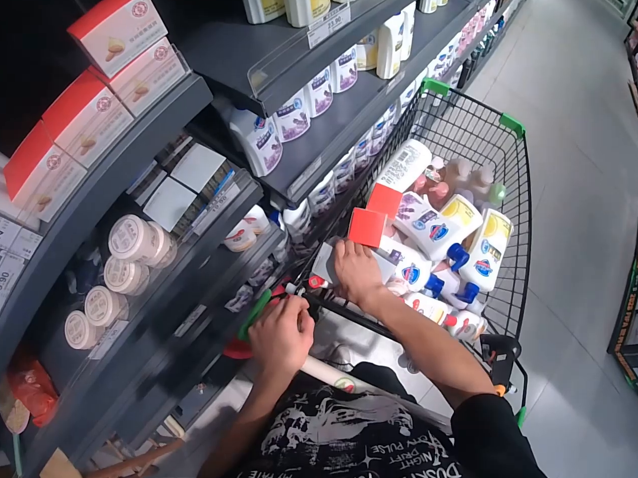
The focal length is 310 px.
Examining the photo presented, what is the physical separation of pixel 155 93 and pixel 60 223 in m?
0.156

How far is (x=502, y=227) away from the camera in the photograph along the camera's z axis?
2.227 feet

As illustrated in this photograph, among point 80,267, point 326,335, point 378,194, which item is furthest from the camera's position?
point 326,335

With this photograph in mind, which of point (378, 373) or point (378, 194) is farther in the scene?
point (378, 194)

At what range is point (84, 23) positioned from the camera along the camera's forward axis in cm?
15.7

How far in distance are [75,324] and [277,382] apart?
0.350m

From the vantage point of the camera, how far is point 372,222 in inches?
24.03

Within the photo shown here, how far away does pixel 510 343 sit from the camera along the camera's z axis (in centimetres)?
48.4

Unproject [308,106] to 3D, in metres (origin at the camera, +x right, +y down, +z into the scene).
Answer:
(-0.017, -0.310, 0.677)

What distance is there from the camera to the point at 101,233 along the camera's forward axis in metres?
0.418

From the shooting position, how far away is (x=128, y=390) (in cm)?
58.2

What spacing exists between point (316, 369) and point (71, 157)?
1.336ft

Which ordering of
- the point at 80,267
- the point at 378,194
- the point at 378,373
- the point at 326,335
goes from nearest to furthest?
the point at 80,267 → the point at 378,373 → the point at 378,194 → the point at 326,335

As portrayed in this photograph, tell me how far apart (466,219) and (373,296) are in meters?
0.371

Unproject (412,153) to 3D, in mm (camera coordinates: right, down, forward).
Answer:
(241, -216, 744)

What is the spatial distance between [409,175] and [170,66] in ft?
2.030

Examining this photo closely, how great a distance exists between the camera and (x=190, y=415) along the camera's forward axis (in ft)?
3.585

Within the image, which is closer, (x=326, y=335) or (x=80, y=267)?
(x=80, y=267)

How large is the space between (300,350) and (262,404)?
0.095 m

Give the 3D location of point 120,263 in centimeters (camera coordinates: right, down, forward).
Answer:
(-31.0, 3.8, 41.5)

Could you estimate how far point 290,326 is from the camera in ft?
1.334

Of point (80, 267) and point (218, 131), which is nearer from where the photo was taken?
point (80, 267)

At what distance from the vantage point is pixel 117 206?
422mm
